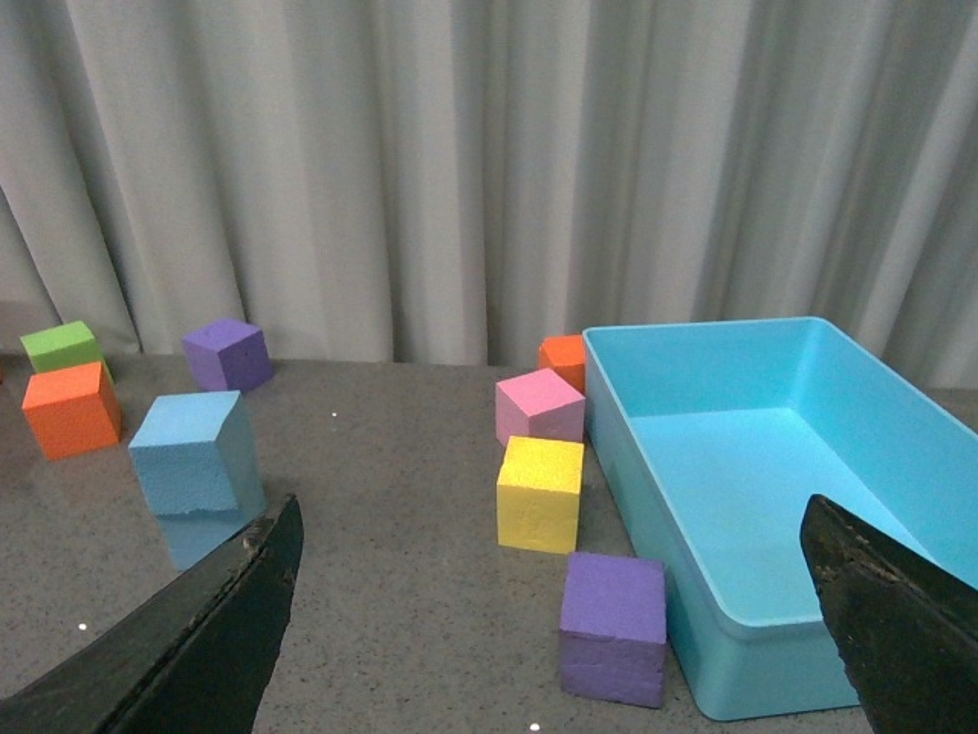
**What's the spacing between the jaw tips and the purple cube seen at x=613, y=615?**
Approx. 27.2 cm

